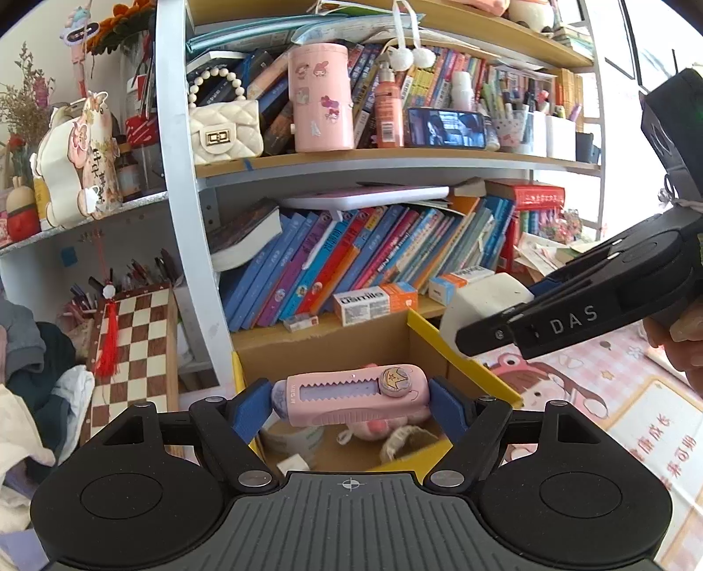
<question>Is the surface at 460,100 further away from the camera than the surface at 193,101? (Y/N)</question>
<answer>Y</answer>
<question>Along the viewing direction, how far away is the surface at 213,81?</question>
<answer>Approximately 36.9 centimetres.</answer>
<question>Is the surface at 573,363 further away from the camera than the surface at 231,110? (Y/N)</question>
<answer>Y</answer>
<question>Which is closer to the camera if you compare the surface at 244,542 and the surface at 563,391?</question>
<answer>The surface at 244,542.</answer>
<question>For the log: distance between the surface at 193,101 and the surface at 213,81?</question>
<answer>approx 4.9 centimetres</answer>
<question>How far does the surface at 460,100 sit from the surface at 231,110?</question>
<answer>Around 40.1 centimetres.</answer>
